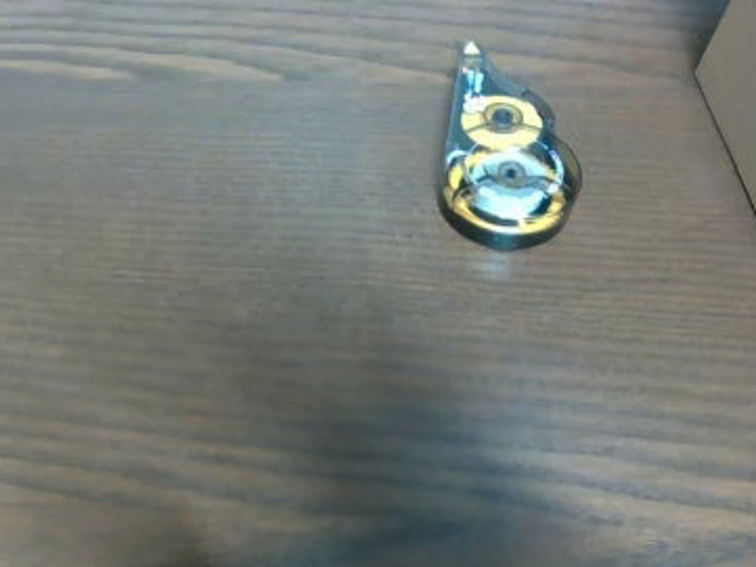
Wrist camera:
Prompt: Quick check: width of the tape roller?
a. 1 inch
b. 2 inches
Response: b

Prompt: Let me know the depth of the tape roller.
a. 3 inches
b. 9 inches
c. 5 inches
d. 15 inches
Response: b

